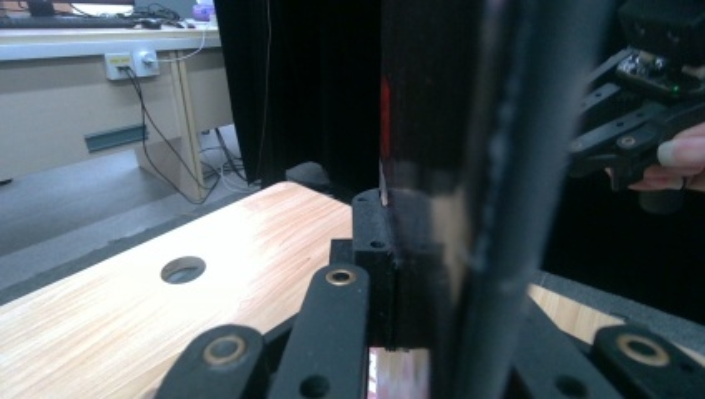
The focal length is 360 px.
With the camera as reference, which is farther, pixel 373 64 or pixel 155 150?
pixel 155 150

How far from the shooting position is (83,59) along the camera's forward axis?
1.141 meters

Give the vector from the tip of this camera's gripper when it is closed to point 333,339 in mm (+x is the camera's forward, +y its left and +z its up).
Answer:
(-55, 14, -16)

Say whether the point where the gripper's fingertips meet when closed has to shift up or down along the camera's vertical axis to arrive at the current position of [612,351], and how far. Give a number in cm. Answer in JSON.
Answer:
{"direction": "down", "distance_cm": 1.7}

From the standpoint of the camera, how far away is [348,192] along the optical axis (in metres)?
1.661

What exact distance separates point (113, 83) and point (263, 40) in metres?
0.534

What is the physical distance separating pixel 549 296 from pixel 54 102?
56.38 inches

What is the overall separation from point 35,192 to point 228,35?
124.2cm

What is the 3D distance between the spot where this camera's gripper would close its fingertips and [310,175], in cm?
164.7

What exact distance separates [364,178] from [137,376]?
130.8 centimetres

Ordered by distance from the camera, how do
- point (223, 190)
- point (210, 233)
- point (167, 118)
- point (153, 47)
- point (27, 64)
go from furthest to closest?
point (223, 190), point (167, 118), point (153, 47), point (27, 64), point (210, 233)

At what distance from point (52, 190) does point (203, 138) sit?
0.735m

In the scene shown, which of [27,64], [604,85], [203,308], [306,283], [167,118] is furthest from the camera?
[167,118]

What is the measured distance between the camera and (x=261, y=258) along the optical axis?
445mm

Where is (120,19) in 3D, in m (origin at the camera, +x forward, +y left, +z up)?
(1.370, 0.890, 0.690)

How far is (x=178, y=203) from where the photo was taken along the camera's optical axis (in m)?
1.642

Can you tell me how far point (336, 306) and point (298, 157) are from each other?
160.0 cm

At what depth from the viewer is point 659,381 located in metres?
0.050

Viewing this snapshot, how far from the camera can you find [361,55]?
52.61 inches

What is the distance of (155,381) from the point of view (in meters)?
0.299

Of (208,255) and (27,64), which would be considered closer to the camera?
(208,255)

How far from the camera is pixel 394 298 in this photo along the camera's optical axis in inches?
3.41

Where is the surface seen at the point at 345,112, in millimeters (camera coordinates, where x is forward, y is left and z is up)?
(1500, 29, 359)

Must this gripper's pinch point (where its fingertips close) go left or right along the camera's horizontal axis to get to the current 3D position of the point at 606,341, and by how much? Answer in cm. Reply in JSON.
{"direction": "right", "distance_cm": 3.1}

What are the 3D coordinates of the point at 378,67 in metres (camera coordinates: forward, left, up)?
(1.304, -0.095, 0.476)

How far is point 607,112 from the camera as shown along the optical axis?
8.51 inches
